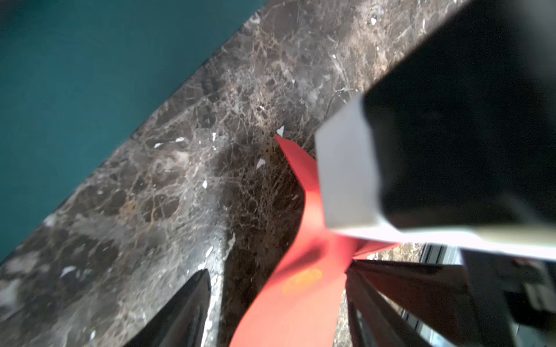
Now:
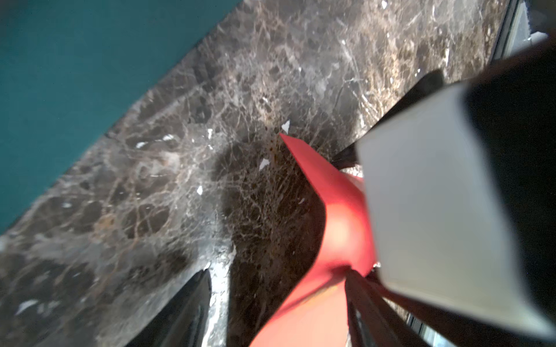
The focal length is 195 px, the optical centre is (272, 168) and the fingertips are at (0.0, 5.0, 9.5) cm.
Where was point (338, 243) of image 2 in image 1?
[318, 227]
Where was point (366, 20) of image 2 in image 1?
[355, 36]
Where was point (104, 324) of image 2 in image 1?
[125, 291]
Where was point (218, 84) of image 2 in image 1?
[221, 95]
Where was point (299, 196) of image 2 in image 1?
[292, 193]
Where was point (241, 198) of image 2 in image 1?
[240, 193]
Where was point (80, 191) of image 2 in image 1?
[110, 182]
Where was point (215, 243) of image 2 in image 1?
[217, 230]
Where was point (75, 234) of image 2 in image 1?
[105, 216]
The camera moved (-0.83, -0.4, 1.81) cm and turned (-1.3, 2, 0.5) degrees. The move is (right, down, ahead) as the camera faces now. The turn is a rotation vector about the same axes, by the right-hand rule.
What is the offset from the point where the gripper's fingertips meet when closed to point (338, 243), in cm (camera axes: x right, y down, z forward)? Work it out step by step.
Match in image 1: (318, 227)
Lens distortion: small
Without the rotation = (318, 227) rotated by (1.3, -2, -0.5) degrees = (311, 221)
Disparity in x = 311 - 338 = -27 px
Pixels from centre = 311 - 272 = 39 px
Depth = (focal length · move right - pixels from centre · move ahead) / disparity = (195 · (-0.83) - 39 · 1.81) / (-27) = (-161.85 - 70.59) / (-27) = -232.44 / (-27) = 8.6 cm
Right of the camera ≈ 2.9 cm
Down from the camera ≈ 3.1 cm
Offset = (right, down, depth) - fingertips = (2.9, 3.1, 8.6) - (0.0, 5.0, 9.5) = (2.9, -1.9, -0.9) cm
Is that point where the fingertips would close? no
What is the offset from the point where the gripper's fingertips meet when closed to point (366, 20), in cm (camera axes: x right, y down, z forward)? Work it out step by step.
Match in image 1: (355, 36)
Lens distortion: small
Without the rotation = (355, 36) rotated by (1.3, -2, -0.5) degrees = (347, 31)
Disparity in x = 347 - 366 = -19 px
Pixels from centre = 347 - 272 = 75 px
Depth = (focal length · move right - pixels from centre · move ahead) / disparity = (195 · (-0.83) - 75 · 1.81) / (-19) = (-161.85 - 135.75) / (-19) = -297.6 / (-19) = 15.7 cm
Right of the camera ≈ 7.5 cm
Down from the camera ≈ -11.2 cm
Offset = (right, down, depth) - fingertips = (7.5, -11.2, 15.7) - (0.0, 5.0, 9.5) = (7.5, -16.2, 6.2) cm
Is that point where the fingertips would close? no
